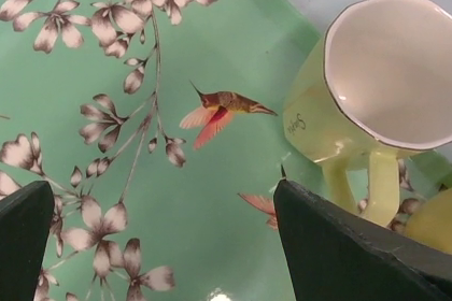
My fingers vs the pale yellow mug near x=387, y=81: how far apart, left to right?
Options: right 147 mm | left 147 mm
right 147 mm
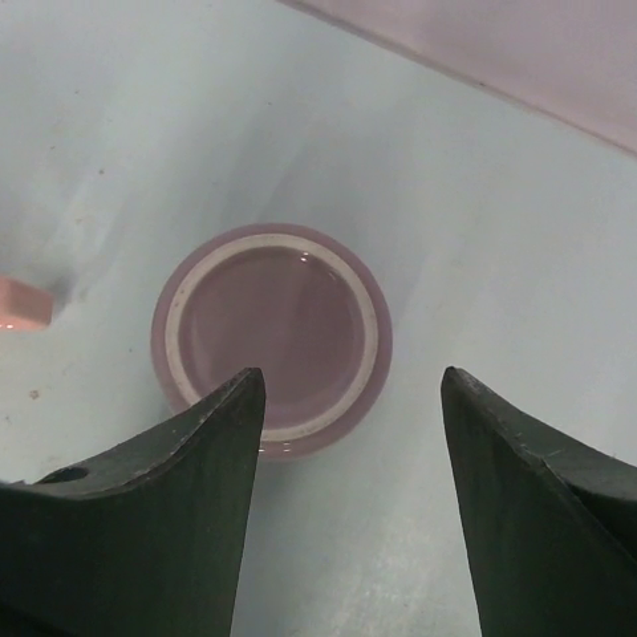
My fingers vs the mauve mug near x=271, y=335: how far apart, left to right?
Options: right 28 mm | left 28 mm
left 28 mm
